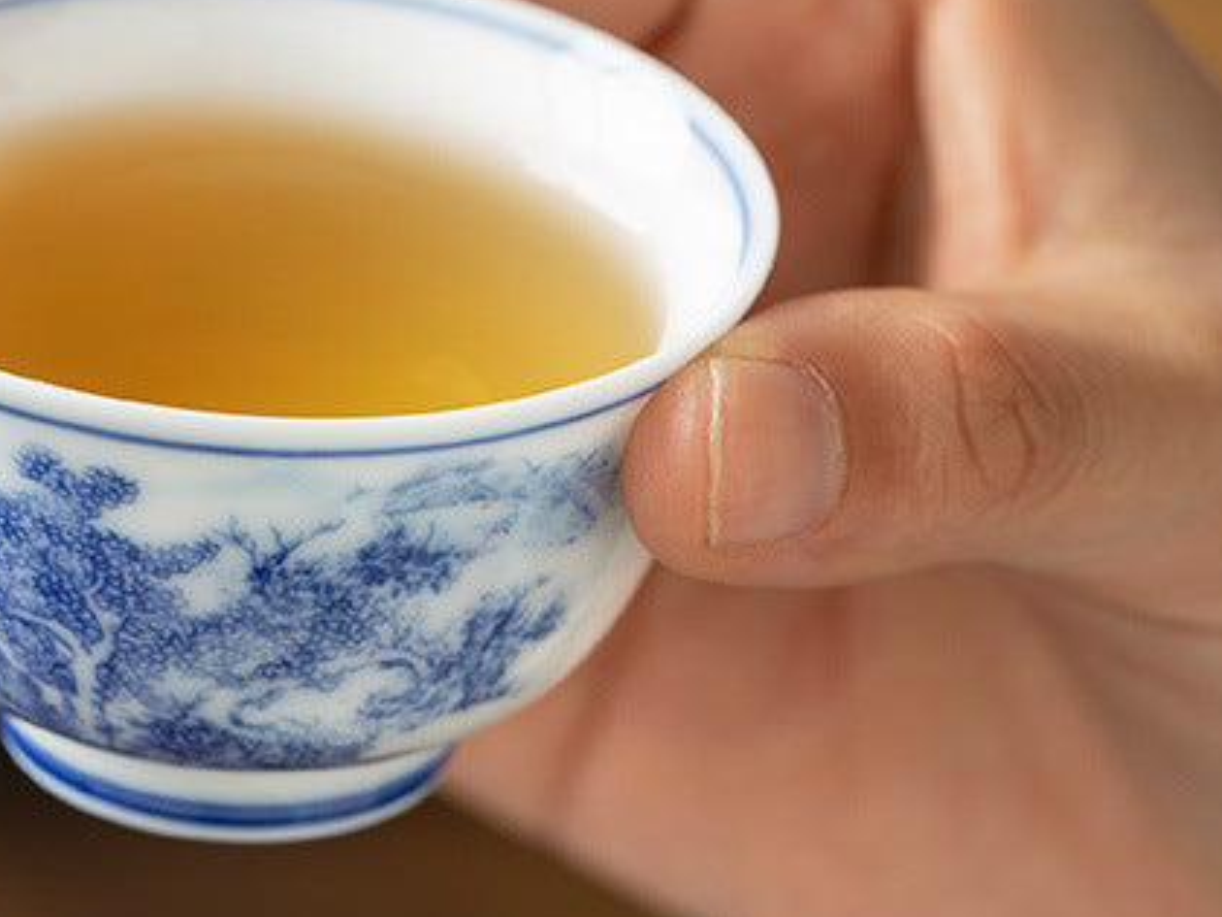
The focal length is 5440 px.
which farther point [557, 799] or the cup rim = point [557, 799]
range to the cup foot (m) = 0.380
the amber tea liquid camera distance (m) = 0.389
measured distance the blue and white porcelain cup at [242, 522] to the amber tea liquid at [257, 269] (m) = 0.046
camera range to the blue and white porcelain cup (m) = 0.346
